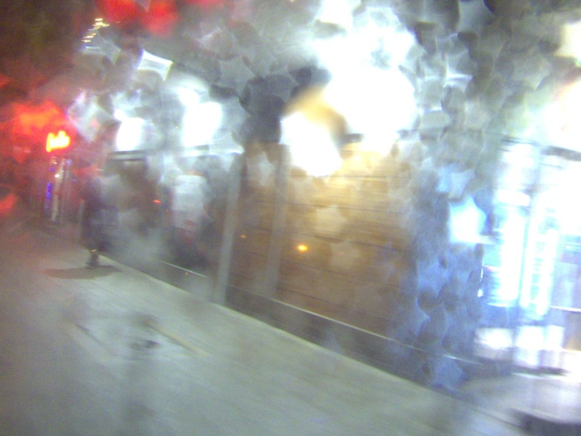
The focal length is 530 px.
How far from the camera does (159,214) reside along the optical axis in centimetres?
1092

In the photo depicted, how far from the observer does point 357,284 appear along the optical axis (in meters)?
6.02

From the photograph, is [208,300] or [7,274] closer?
[208,300]

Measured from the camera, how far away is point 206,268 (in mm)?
8960

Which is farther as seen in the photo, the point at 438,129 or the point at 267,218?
the point at 267,218

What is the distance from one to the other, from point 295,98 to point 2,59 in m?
21.1

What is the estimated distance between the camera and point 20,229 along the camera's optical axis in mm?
17839

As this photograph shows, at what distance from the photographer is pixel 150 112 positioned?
11770 millimetres

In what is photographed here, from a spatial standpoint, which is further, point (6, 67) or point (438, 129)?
point (6, 67)

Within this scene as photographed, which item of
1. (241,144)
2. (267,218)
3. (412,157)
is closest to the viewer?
(412,157)

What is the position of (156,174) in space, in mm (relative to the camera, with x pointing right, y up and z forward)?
(-2689, 840, 11130)

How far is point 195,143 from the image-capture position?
32.2ft

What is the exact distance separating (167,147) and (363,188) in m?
5.85

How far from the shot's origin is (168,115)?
11.1 metres

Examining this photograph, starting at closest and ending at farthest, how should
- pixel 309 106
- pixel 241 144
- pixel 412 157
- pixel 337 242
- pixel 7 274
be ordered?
pixel 412 157
pixel 337 242
pixel 309 106
pixel 241 144
pixel 7 274

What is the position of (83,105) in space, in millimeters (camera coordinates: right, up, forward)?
(-5069, 2666, 13691)

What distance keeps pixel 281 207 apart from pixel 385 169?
1957 mm

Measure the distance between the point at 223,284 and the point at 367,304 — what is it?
3.12 meters

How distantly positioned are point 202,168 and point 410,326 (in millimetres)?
5398

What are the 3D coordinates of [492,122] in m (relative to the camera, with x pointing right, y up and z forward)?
(1.98, 0.90, 5.12)

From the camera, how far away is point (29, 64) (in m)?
22.4

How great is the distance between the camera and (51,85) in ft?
39.3

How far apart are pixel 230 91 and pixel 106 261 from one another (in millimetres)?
5310
